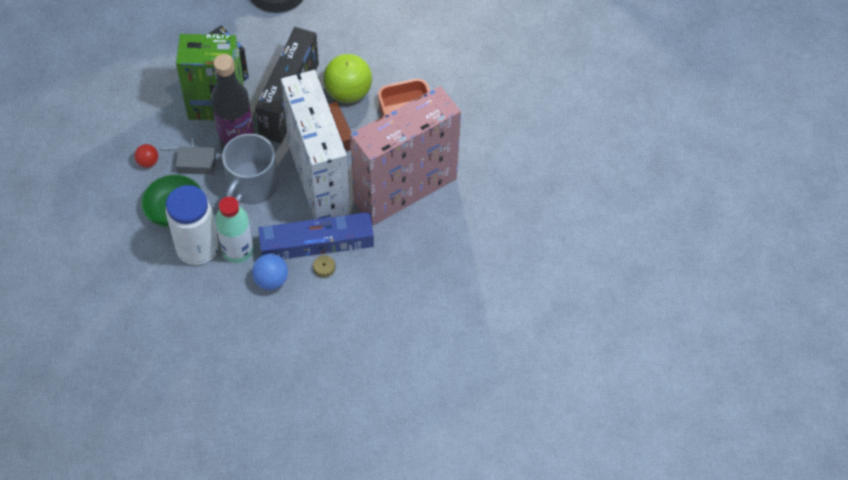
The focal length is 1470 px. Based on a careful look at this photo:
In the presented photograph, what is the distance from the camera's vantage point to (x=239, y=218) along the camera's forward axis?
7.467 feet

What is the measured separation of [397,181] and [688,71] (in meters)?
0.591

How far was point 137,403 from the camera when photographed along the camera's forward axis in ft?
7.369

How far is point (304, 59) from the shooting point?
246.3cm

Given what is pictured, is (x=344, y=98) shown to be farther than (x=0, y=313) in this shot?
Yes

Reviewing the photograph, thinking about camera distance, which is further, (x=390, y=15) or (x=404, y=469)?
(x=390, y=15)

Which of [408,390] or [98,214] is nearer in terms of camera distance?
[408,390]

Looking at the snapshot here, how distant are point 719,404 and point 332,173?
0.693 metres

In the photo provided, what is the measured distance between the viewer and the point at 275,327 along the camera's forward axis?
2313mm

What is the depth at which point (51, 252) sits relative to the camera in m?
2.373

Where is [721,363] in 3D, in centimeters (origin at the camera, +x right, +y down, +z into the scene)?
(46.4, 19.3, 229.4)

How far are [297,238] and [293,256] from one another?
37 mm

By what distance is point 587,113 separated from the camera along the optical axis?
2.522 m

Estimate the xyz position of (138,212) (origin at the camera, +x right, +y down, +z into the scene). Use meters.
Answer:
(-0.468, -0.045, 2.412)

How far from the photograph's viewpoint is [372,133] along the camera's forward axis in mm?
2256

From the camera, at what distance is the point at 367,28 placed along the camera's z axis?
2.604 meters

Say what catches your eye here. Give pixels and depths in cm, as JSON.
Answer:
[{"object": "gear", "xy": [324, 266], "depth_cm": 235.2}]

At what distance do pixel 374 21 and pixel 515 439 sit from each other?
822mm
